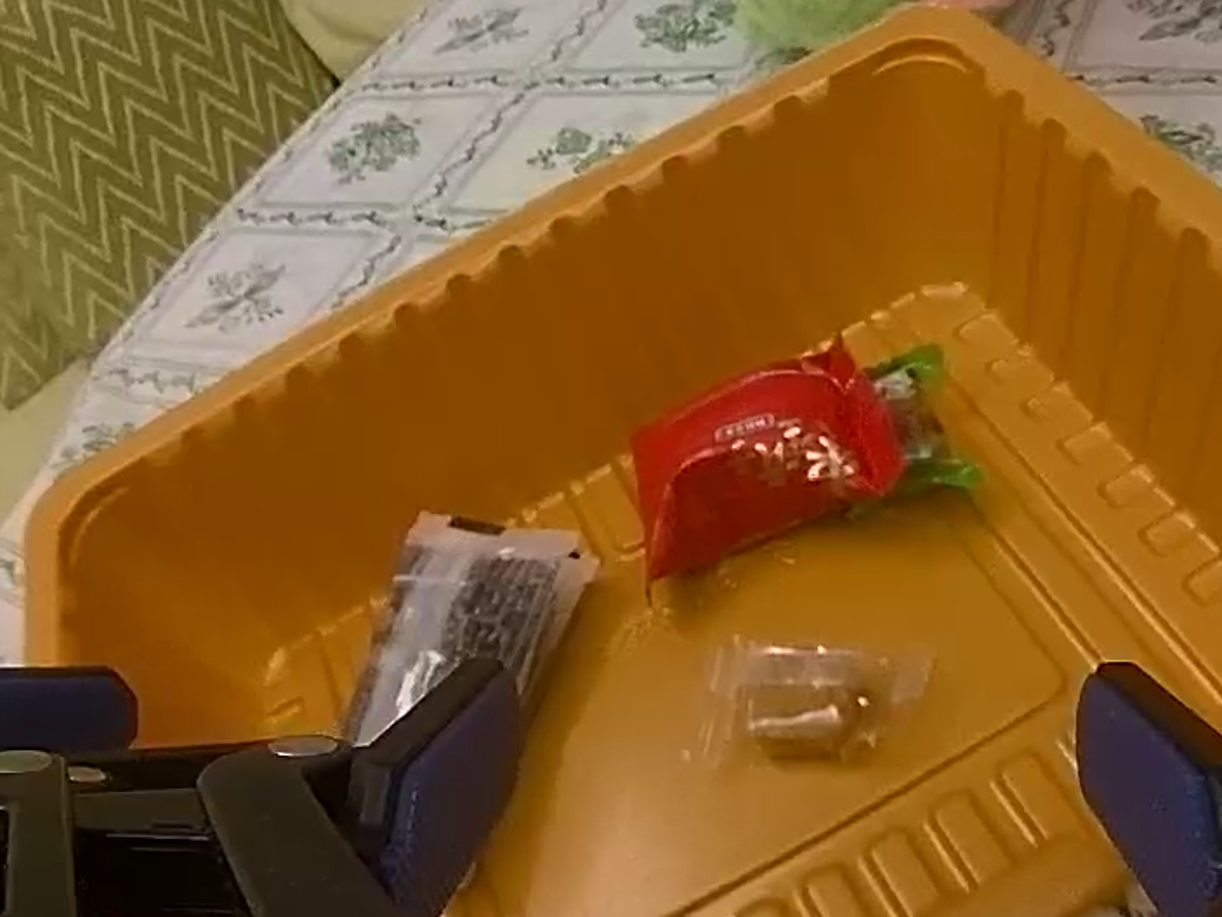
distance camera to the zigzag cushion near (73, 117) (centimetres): 100
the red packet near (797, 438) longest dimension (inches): 2
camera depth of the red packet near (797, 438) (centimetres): 28
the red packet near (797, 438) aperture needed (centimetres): 4
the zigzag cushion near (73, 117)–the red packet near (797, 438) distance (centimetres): 99
